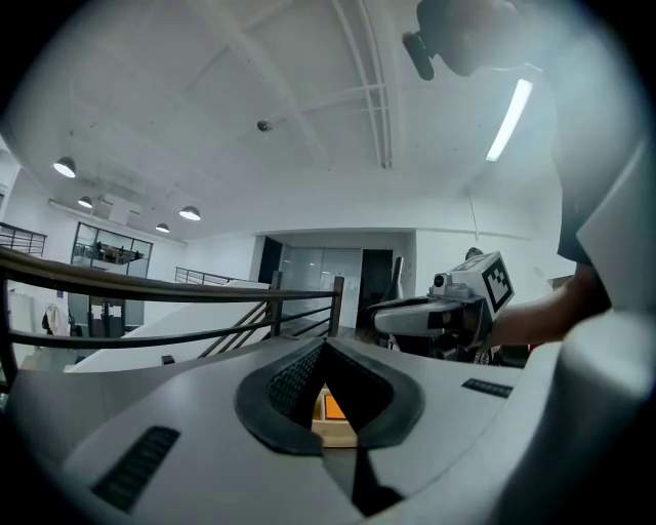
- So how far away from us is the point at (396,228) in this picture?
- 2.46 meters
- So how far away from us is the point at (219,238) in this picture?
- 4.49 meters
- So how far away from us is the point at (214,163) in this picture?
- 2.85 meters
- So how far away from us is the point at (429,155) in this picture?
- 2.13 meters
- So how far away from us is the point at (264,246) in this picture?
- 4.39 meters
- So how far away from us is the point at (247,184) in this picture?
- 3.74 meters
